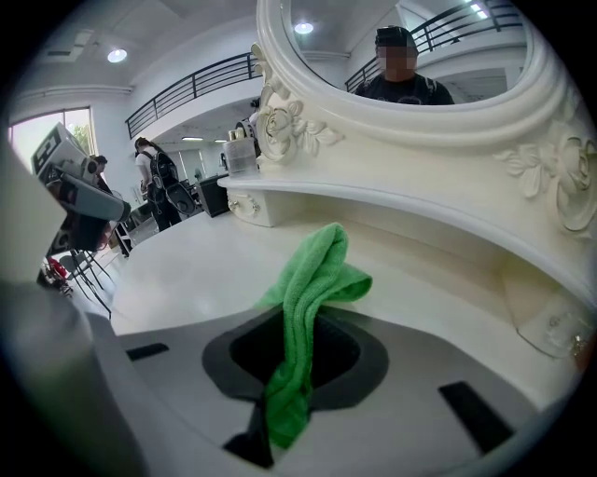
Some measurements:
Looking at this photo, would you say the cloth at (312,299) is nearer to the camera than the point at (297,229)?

Yes.

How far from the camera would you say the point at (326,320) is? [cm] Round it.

The depth is 8 cm.

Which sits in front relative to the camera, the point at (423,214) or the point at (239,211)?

It looks like the point at (423,214) is nearer.

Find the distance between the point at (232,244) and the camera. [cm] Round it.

The depth is 22 cm.

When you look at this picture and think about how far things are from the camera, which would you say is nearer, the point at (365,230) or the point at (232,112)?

It looks like the point at (365,230) is nearer.

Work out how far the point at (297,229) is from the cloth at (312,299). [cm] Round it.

About 16 cm.

